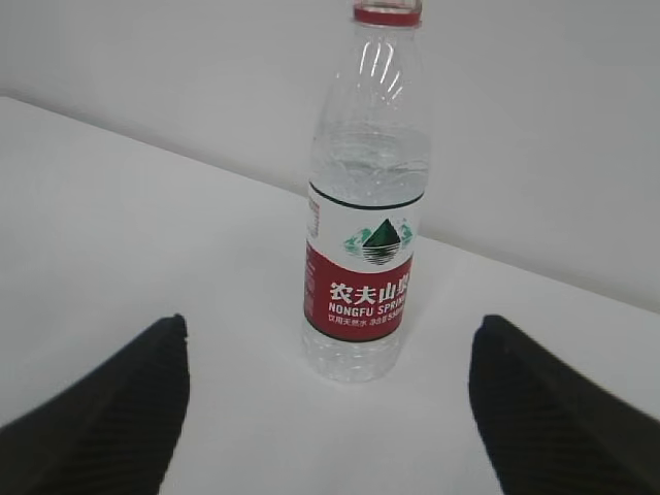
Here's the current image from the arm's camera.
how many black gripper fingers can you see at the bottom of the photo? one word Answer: two
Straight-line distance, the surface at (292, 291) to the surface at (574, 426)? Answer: 31.9 cm.
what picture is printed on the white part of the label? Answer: a green mountain
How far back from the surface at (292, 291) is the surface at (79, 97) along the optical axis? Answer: 27.2 cm.
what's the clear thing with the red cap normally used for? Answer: it's used for holding drinking water.
